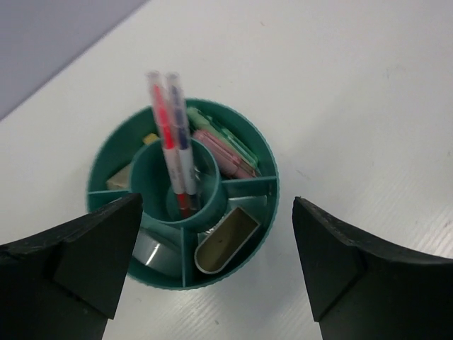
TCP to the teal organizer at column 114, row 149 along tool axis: 81 millimeters.
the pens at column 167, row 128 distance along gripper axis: 55 millimeters.
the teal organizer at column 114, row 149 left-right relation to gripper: Left.
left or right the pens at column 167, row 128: Left.
